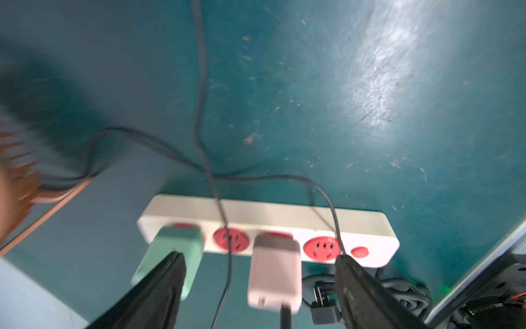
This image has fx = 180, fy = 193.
If the robot visits the green plug at [176, 244] first and then the cream power strip, which way does it travel between them, right or left?
Right.
Suppose the image were accidentally flipped horizontally. Would the cream power strip then show up to the left or right of the green plug at [176, 244]?
Left.
